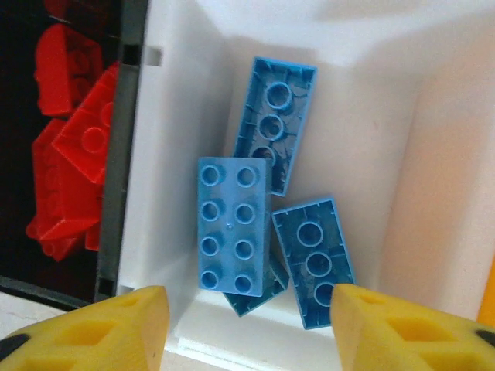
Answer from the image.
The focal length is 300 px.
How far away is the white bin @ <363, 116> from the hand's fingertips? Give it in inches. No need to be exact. 5 inches
